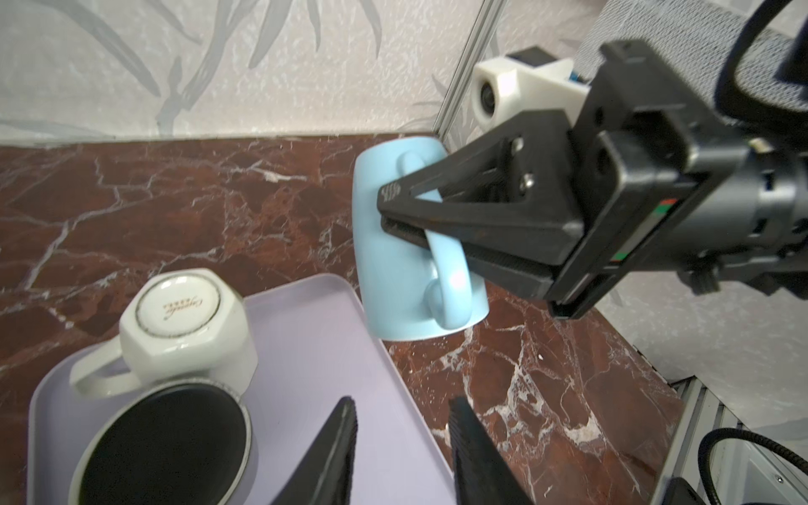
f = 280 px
Seen from in front of a backlit sign showing this photo, does the handle at (94, 386) appear to the right or left of the light blue mug at (424, 299)?
Left.
To help a person at the camera spot the light blue mug at (424, 299), should I tell them it's left or right of the white mug at (183, 330)?
Right.
Compared with the light blue mug at (424, 299), does the handle at (94, 386) have more room between it and the photo's bottom edge?
No.
Suppose a person claims the handle at (94, 386) is farther from the lens than the light blue mug at (424, 299). Is that person wrong or right?
Right.
Scrolling through this picture from its upper end, which of the light blue mug at (424, 299) or the handle at (94, 386) do you come across first?
The light blue mug.
